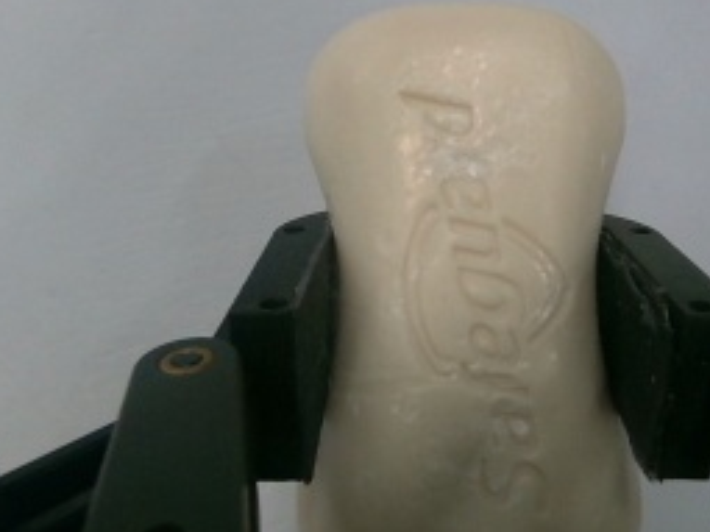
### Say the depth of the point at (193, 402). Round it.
3 inches

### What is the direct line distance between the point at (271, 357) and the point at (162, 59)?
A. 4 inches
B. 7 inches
A

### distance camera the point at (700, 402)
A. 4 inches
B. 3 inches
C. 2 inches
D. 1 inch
B

